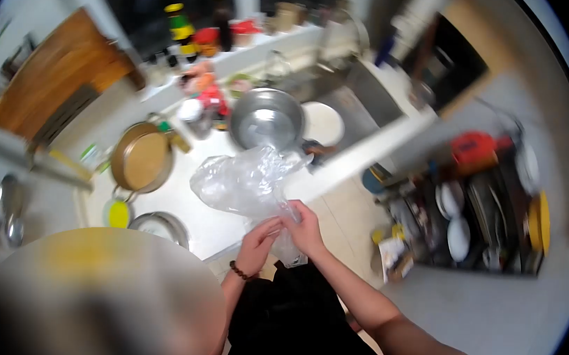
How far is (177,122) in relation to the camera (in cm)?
66.8

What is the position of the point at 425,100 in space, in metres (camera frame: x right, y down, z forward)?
(0.717, -0.388, 0.862)

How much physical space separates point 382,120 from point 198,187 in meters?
0.973

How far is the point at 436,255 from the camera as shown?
3.694 ft

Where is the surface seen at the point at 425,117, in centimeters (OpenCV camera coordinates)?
(69.8, -29.8, 86.1)

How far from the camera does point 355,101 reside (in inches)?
44.16

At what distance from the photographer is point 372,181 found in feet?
5.093

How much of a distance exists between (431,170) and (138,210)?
4.702 ft

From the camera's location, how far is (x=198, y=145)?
0.774 meters

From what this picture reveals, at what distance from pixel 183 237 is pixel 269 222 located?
394 mm

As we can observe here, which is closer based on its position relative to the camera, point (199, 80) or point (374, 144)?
point (199, 80)

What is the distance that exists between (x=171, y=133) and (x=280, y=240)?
55.0 cm

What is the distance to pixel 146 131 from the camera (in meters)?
0.742

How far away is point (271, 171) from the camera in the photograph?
0.412 metres

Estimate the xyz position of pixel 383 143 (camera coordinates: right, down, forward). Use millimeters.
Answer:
(431, -150, 852)

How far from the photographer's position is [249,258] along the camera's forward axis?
15.96 inches

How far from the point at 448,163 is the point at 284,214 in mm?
894

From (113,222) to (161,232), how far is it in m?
0.246

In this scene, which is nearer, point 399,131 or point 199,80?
point 199,80

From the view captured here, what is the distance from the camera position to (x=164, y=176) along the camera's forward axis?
72.5 cm
